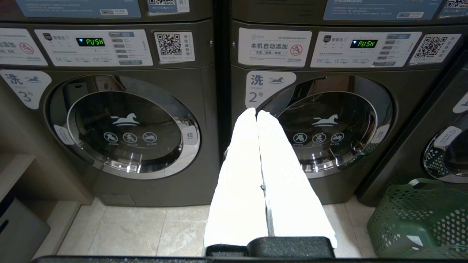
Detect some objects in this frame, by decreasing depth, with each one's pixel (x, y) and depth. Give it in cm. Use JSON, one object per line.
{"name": "green plastic laundry basket", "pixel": [422, 218], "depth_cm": 124.4}
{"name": "gray storage bin", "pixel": [22, 232], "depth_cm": 102.7}
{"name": "dark gray washing machine", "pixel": [433, 145], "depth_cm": 95.7}
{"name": "dark gray washing machine", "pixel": [133, 106], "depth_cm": 83.1}
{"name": "dark gray washing machine", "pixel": [339, 92], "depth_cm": 79.4}

